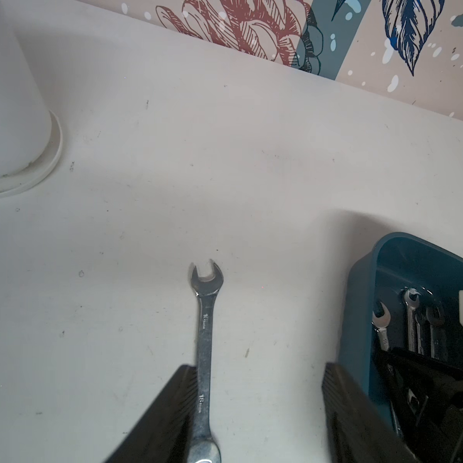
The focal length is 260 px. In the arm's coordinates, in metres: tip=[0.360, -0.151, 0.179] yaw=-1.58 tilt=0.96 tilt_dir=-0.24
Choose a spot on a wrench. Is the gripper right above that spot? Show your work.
Wrench: at (203, 447)
Where the gripper would land: (208, 367)
Error right in the picture ≈ 0.001 m
Error up in the picture ≈ -0.055 m
Picture right, in the arm's axes = (cos(yaw), sin(yaw)) = (cos(-1.58), sin(-1.58)) = (-0.009, -1.000)
Picture up, in the arm's axes = (-sin(yaw), cos(yaw)) = (1.000, -0.009)
Move = error right × picture right + error up × picture up = 0.001 × (-0.009, -1.000) + (-0.055) × (1.000, -0.009) = (-0.055, -0.001) m
New position = tip + move = (0.360, -0.151) + (-0.055, -0.001) = (0.305, -0.152) m
Length of the move = √((-0.055)² + (-0.001)²) = 0.055 m
Lined up (within 0.02 m)? 0.055 ≥ 0.02, so no
